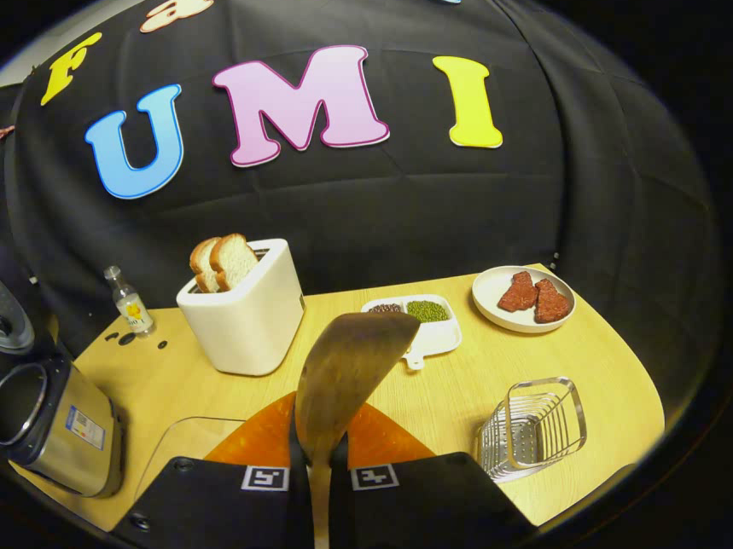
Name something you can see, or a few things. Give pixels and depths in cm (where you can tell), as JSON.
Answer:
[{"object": "spoon", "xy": [349, 369], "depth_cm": 8.5}, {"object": "wire chopstick holder", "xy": [532, 427]}]

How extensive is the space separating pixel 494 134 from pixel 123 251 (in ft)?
3.44

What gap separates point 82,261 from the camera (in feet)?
1.52

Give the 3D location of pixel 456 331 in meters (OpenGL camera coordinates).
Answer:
(0.145, -0.100, -0.409)

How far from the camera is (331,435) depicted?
0.08 metres

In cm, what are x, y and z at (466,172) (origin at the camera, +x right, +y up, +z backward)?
(25.7, 27.8, -60.0)

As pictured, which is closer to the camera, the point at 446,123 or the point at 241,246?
the point at 241,246

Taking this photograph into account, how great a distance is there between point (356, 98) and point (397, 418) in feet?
2.15

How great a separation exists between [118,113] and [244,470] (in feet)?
2.67

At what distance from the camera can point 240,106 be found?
1.412ft

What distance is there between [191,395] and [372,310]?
355 mm

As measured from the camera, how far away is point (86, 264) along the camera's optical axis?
47.7 cm

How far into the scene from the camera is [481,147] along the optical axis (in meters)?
0.57

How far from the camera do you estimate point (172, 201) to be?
1.620 feet

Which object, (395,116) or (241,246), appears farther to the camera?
(395,116)

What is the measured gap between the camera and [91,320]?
0.54m

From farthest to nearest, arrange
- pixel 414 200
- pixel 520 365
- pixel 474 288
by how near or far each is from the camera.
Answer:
pixel 414 200 > pixel 474 288 > pixel 520 365

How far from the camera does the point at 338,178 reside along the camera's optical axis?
0.56 meters
